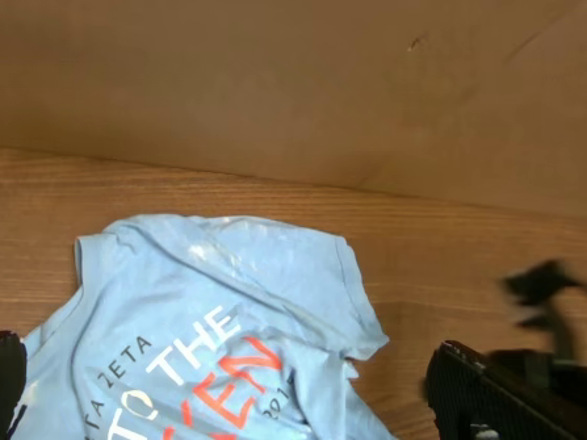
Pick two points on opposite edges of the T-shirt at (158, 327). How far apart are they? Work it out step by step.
Real size ≈ 35.8 cm
Edge pixels: (38, 327), (380, 327)
Size in pixels = 380 - 38 = 342 px
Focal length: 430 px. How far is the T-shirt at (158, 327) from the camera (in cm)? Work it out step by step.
Depth = focal length · real size / size in pixels = 430 · 35.8 / 342 = 45.0 cm
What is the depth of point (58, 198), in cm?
44.2
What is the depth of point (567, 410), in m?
0.063
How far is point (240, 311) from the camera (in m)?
0.445
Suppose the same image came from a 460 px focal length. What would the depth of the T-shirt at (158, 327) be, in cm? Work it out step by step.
Depth = focal length · real size / size in pixels = 460 · 35.8 / 342 = 48.2 cm
